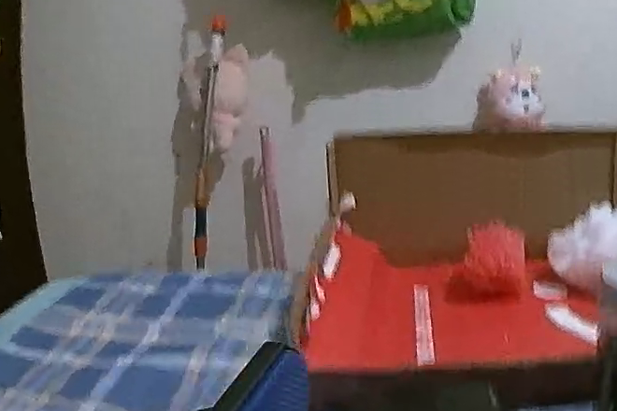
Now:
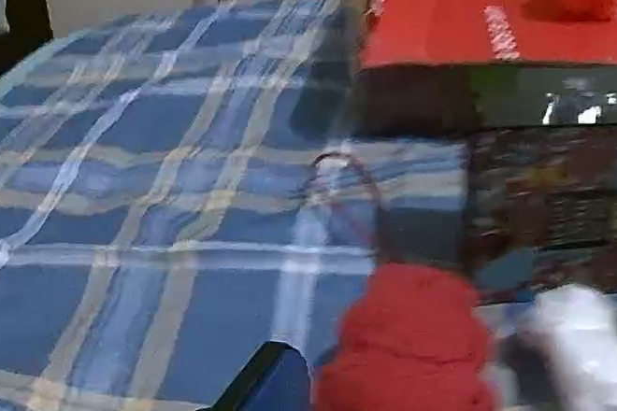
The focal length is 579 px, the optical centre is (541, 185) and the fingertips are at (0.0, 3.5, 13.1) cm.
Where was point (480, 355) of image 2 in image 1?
out of view
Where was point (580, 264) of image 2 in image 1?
out of view
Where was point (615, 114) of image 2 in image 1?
out of view
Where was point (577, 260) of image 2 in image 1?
out of view
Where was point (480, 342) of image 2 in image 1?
out of view
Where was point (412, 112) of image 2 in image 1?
[344, 397]
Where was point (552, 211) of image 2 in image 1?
out of view
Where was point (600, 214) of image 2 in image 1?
out of view
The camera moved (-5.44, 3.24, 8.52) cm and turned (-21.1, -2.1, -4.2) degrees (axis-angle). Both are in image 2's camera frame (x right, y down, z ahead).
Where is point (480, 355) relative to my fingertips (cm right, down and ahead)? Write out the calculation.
In image 1: out of view, so can't triangulate
Depth by eye ~ 14.5 cm
Right of the camera ~ -1.6 cm
Down from the camera ~ 4.4 cm
Offset = (right, down, depth) - fingertips = (-1.6, 4.4, 14.5) - (0.0, 3.5, 13.1) = (-1.6, 0.9, 1.4) cm
Between the fingers? maybe
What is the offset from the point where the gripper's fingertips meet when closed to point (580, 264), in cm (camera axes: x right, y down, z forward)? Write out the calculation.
In image 1: out of view, so can't triangulate
Depth by eye ~ 18.7 cm
Right of the camera = (x - centre x) * depth / focal length = (580 - 541) * 18.7 / 579 = 1.3 cm
Down from the camera = (y - centre y) * depth / focal length = (264 - 185) * 18.7 / 579 = 2.6 cm
Offset = (right, down, depth) - fingertips = (1.3, 2.6, 18.7) - (0.0, 3.5, 13.1) = (1.3, -0.9, 5.6) cm
Between the fingers? no
